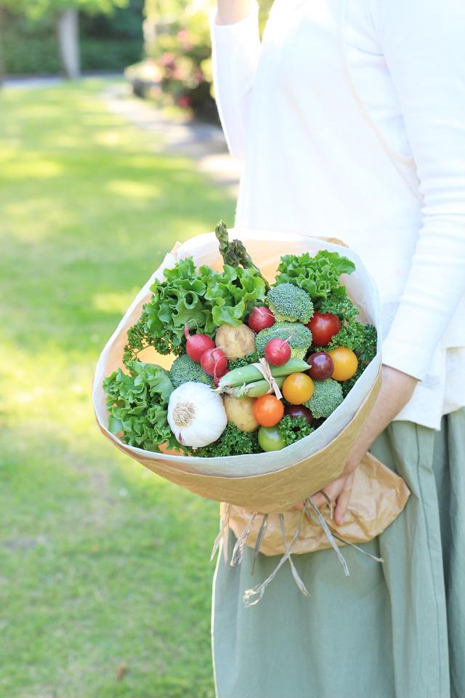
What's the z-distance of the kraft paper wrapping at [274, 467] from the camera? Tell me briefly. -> Its depth is about 3.9 ft.
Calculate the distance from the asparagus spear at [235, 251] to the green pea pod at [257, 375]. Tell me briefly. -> Roughly 0.5 ft.
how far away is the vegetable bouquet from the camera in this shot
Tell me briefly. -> The vegetable bouquet sits about 4.0 ft away.
